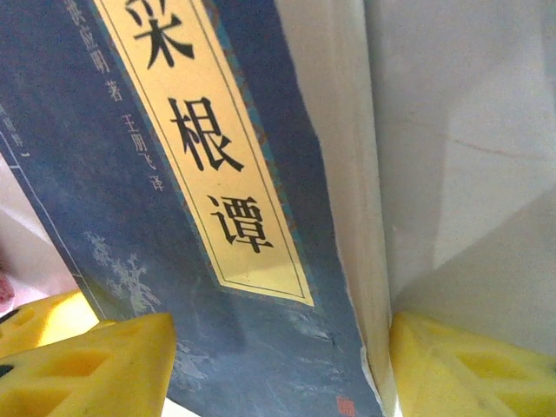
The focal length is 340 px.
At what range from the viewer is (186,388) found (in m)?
0.15

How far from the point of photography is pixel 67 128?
0.10 metres

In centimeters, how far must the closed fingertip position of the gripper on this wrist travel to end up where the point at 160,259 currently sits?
4.4

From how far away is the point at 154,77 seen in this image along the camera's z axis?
71 millimetres

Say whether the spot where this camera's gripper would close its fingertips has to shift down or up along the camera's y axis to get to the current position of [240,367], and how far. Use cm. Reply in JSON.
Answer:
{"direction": "down", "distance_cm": 2.2}

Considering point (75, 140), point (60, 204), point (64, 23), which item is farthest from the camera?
point (60, 204)

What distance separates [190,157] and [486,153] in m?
0.06

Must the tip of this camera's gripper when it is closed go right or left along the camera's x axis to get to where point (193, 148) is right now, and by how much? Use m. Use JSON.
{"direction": "left", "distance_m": 0.020}

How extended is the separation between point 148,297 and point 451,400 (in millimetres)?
101

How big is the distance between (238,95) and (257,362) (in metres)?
0.09

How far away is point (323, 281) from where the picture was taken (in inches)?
3.11

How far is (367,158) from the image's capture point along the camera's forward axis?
0.07 m

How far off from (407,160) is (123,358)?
0.232 feet

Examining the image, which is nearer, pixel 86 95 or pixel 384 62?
pixel 384 62

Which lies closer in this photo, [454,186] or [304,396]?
[454,186]

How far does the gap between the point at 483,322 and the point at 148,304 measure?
0.11 metres

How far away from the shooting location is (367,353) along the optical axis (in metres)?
0.08

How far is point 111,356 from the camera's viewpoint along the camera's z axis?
2.70 inches

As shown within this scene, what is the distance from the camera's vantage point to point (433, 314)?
0.09 metres

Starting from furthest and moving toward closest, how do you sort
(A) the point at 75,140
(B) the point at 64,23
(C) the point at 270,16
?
(A) the point at 75,140 → (B) the point at 64,23 → (C) the point at 270,16

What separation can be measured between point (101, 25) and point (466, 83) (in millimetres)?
73

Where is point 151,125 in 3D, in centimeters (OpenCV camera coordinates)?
(-2.9, -1.9, 7.9)

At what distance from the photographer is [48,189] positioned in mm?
120

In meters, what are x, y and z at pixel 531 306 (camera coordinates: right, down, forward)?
(0.057, 0.022, 0.076)

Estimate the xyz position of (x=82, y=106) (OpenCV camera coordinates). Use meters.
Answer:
(-0.050, -0.026, 0.088)

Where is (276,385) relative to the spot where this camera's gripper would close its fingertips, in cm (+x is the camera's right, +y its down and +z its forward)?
(-0.1, 2.5, 1.9)

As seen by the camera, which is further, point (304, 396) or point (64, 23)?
point (304, 396)
